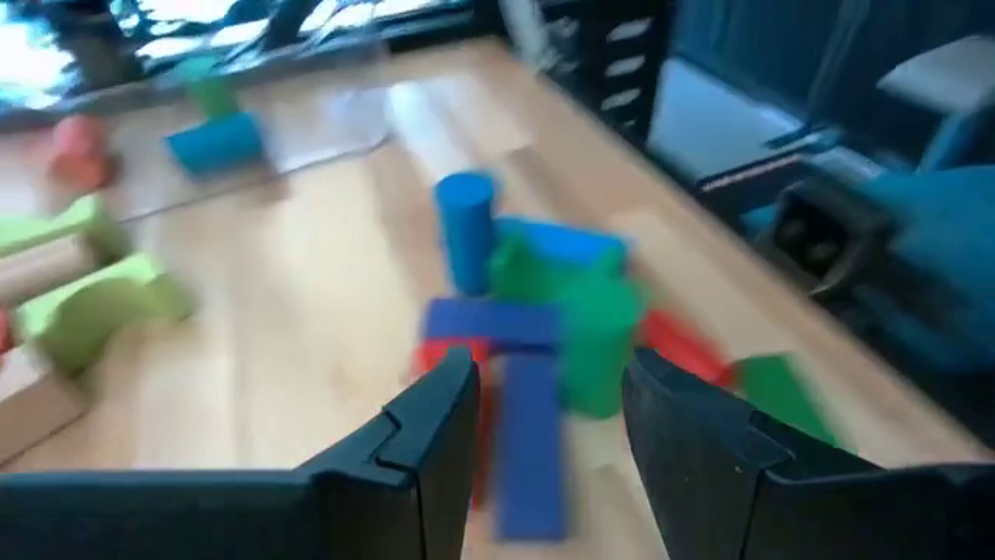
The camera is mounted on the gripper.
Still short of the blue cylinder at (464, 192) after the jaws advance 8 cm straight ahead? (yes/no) yes
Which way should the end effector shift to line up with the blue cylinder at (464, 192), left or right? left
